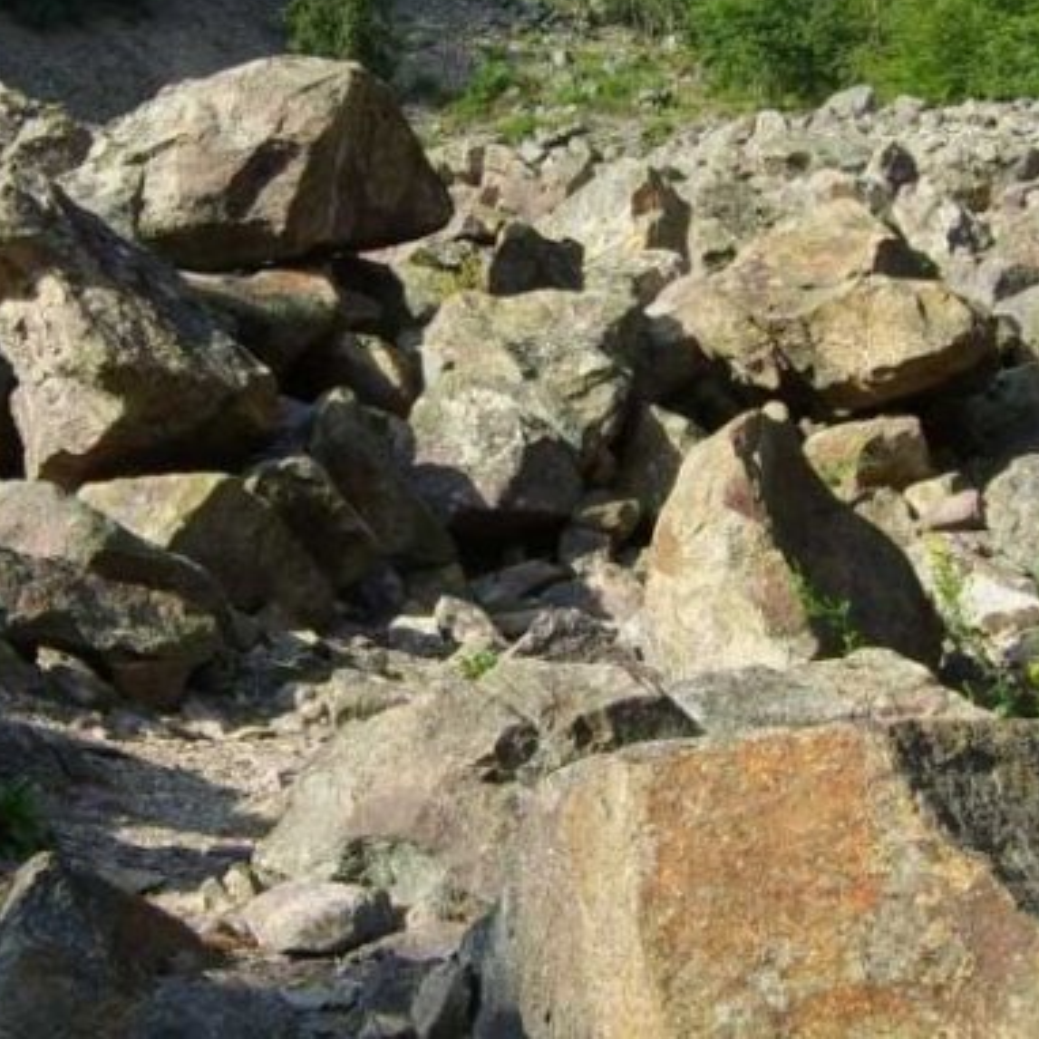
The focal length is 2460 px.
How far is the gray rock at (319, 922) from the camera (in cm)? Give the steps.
Endpoints: (240, 919), (397, 920)
Actual size ≈ 31.2 cm
Apparent size = √((397 - 240)² + (920 - 919)²) = 157 px
Depth = focal length × actual size / apparent size = 2460 × 31.2 / 157 = 488.9 cm
